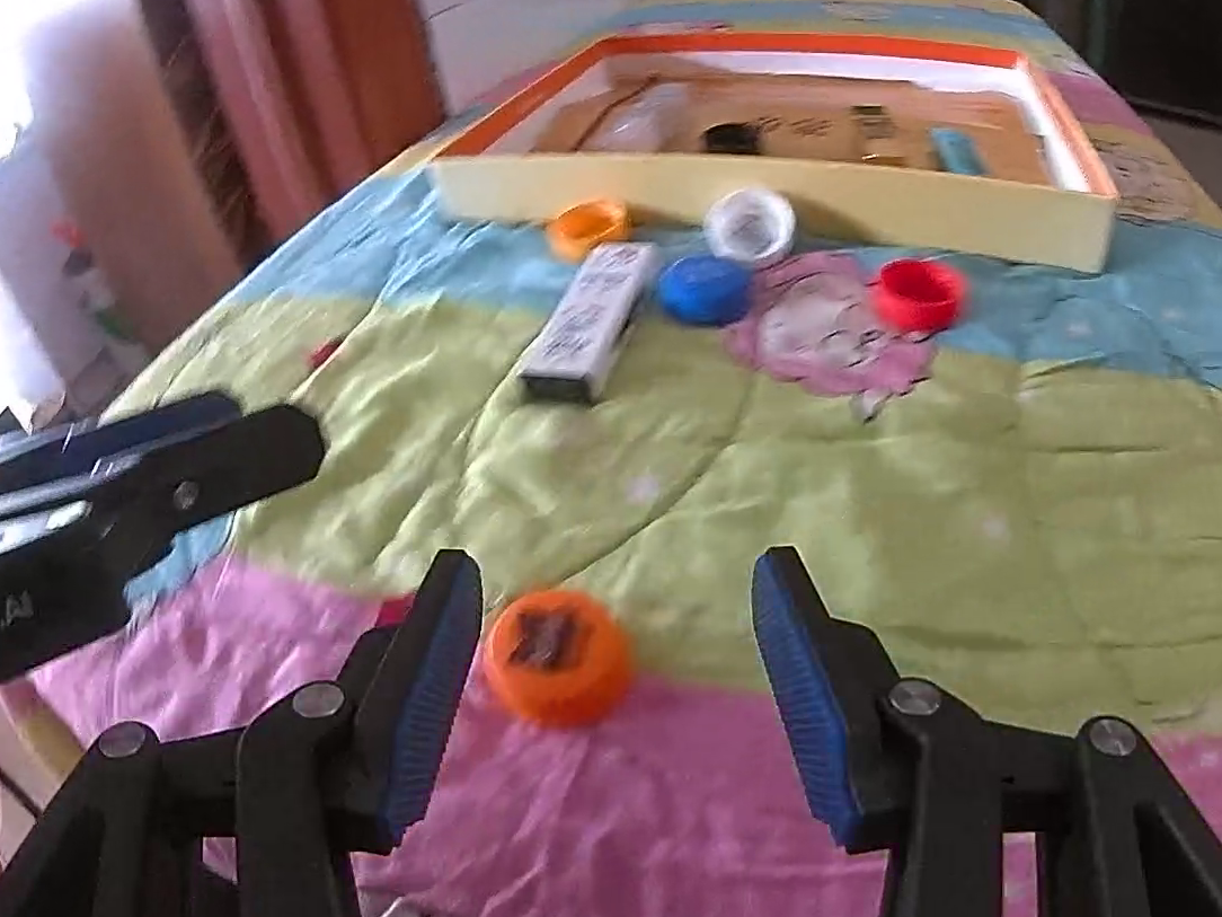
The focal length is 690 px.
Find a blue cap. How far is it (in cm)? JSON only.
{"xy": [700, 287], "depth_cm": 23.2}
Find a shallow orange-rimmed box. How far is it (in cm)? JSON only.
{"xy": [488, 175], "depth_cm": 30.1}
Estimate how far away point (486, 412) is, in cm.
21.8
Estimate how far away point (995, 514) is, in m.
0.155
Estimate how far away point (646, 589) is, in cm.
15.9
